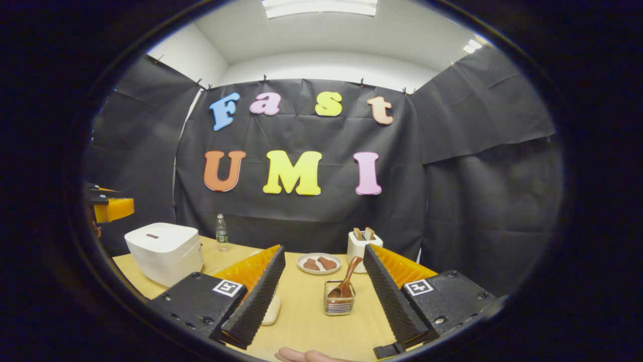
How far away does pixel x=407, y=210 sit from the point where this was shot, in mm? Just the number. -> 922
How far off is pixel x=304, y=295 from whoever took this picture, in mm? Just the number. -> 393
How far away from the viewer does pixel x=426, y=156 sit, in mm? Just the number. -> 927
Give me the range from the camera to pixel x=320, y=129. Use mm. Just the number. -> 996
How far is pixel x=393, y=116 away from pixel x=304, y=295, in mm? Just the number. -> 1290
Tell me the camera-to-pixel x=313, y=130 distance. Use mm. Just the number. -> 996
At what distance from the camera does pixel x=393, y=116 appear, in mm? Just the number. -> 1008
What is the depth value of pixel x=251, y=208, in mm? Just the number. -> 901
